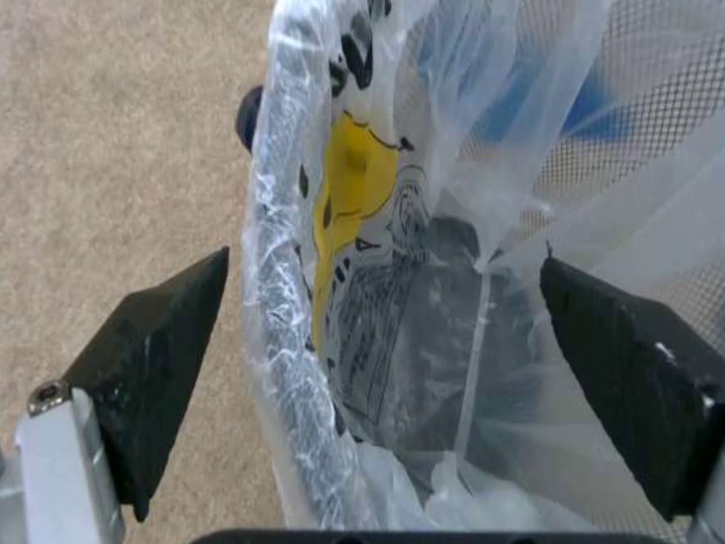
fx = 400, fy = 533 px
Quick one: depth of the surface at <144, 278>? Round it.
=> 35 cm
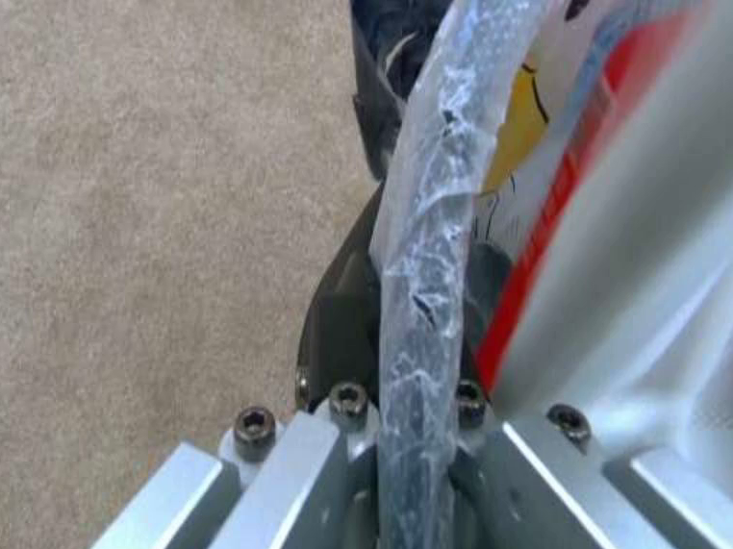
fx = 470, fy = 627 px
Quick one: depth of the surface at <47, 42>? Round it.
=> 48 cm
